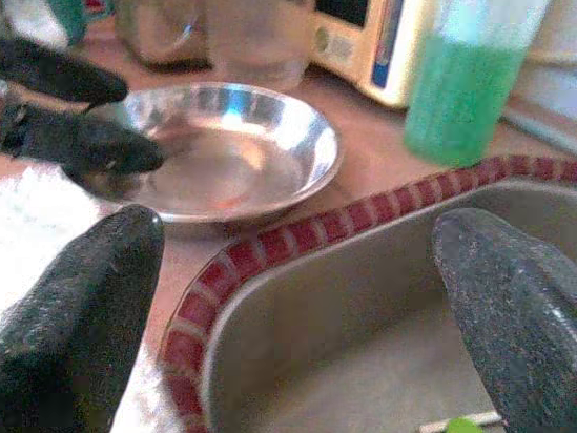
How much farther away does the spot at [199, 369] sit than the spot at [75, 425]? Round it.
~0.12 m.
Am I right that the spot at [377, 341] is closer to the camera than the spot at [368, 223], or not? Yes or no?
No.
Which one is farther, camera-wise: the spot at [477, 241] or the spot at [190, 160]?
The spot at [190, 160].
